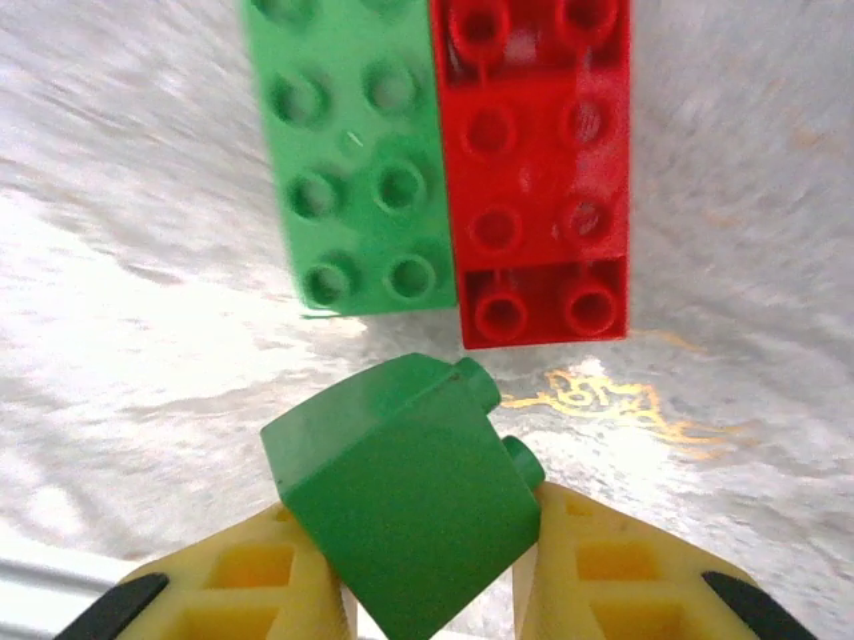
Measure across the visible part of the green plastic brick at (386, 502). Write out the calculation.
Actual span ≈ 2.9 cm
Edge pixels: (322, 551), (490, 424)
Span in the image = √((490 - 322)² + (551 - 424)²) = 211 px
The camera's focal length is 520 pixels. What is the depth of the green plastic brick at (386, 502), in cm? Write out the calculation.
Depth = focal length × actual span / span in the image = 520 × 2.9 / 211 = 7.1 cm
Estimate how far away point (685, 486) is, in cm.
12.9
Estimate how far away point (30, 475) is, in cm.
14.9
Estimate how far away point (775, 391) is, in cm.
11.9
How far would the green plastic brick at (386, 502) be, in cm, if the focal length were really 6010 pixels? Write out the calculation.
Depth = focal length × actual span / span in the image = 6010 × 2.9 / 211 = 82.6 cm
